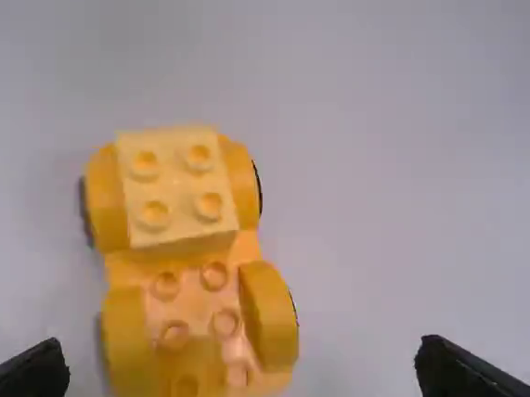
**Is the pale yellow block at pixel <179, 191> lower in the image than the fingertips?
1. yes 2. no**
2. no

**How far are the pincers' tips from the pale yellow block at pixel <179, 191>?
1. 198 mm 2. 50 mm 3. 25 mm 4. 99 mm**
2. 50 mm

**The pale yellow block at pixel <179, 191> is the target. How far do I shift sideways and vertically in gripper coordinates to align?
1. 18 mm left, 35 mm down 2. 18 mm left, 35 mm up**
2. 18 mm left, 35 mm up

